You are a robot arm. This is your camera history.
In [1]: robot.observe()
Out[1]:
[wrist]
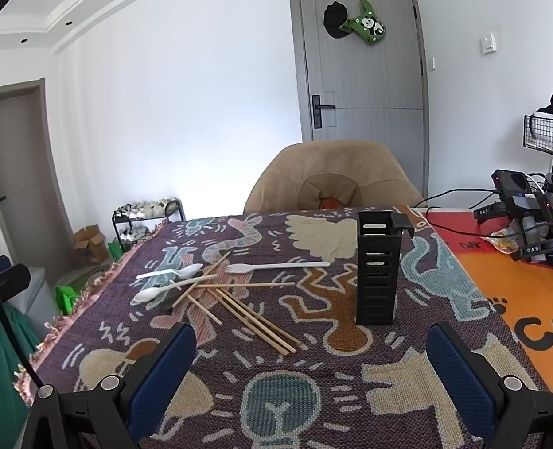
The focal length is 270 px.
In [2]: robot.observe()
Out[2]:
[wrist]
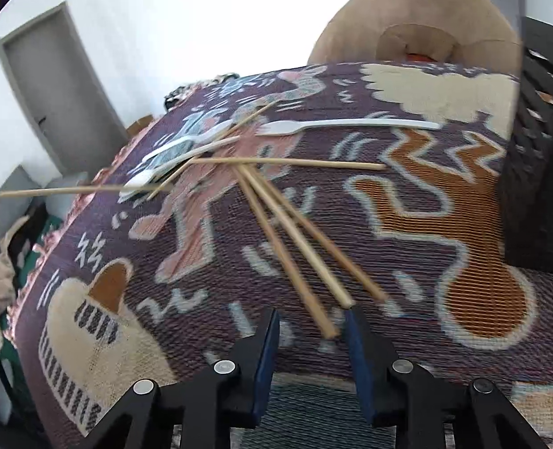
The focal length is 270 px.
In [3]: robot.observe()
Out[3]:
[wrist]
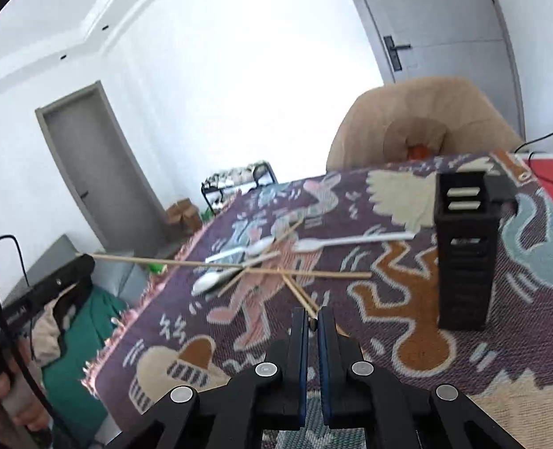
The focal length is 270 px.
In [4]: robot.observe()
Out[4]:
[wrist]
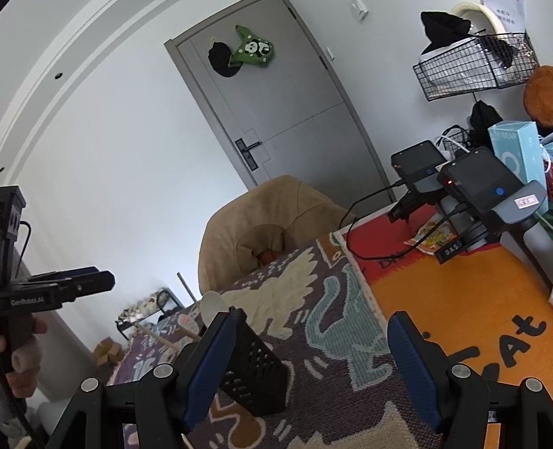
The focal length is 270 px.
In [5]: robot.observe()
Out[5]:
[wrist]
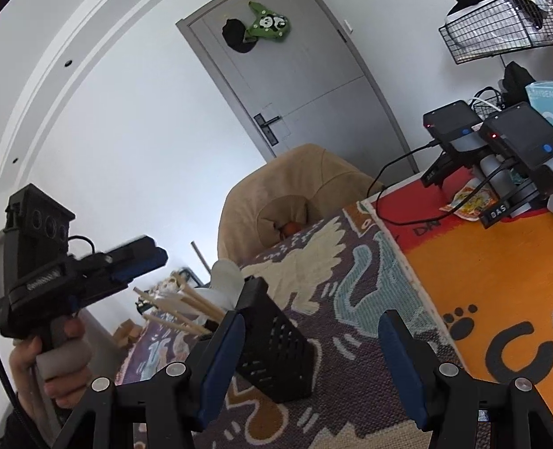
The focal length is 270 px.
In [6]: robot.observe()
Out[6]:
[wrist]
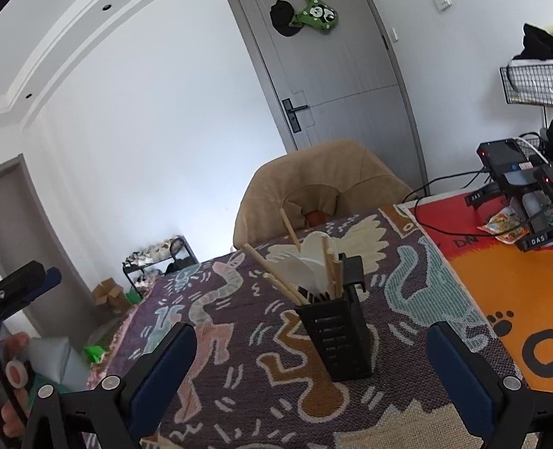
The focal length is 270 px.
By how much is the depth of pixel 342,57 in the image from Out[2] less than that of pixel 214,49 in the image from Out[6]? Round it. 39 inches.
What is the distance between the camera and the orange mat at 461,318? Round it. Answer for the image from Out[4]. 10 inches.
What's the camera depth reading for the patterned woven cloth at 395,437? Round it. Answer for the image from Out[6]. 7 inches.
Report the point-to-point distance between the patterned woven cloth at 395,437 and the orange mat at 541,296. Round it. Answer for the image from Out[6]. 10 inches.
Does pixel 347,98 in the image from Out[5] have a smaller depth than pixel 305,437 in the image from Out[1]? No.
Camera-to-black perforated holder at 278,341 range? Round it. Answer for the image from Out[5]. 10 inches.
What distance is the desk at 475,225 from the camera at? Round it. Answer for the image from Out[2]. 5 inches.
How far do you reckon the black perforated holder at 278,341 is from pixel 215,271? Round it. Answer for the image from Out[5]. 4 inches.
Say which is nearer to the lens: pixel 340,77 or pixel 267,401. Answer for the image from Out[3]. Pixel 267,401.
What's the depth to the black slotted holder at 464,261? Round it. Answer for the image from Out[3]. 6 inches.
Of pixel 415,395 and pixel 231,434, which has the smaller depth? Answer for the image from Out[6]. Pixel 415,395.
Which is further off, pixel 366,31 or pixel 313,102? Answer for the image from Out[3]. Pixel 313,102.
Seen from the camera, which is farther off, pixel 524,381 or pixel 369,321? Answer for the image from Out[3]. Pixel 369,321.
